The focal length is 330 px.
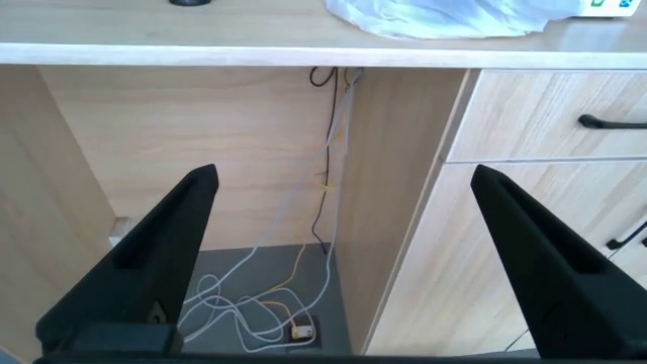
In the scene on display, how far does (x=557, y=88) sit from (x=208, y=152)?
0.897 metres

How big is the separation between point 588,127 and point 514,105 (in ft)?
0.396

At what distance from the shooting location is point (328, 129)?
1.029 m

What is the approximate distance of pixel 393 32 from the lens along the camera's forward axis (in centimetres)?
37.8

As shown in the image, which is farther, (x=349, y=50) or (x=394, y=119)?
(x=394, y=119)

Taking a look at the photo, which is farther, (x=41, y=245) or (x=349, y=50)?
(x=41, y=245)

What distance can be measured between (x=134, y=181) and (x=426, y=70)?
969 millimetres

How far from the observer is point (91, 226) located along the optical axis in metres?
1.005

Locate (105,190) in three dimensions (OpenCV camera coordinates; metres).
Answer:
(-0.713, 0.003, 1.085)

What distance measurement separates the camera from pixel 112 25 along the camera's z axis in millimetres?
319

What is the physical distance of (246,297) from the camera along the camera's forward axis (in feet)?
4.002

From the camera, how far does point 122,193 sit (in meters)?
1.107

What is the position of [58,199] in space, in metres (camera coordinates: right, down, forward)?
(-0.696, 0.026, 0.869)

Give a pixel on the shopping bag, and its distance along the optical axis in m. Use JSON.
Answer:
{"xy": [444, 15], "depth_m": 0.373}

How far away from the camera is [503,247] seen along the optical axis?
0.117 metres

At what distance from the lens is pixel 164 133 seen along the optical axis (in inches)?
38.32

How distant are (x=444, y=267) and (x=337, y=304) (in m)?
0.634

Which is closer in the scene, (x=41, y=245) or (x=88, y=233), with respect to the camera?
(x=41, y=245)
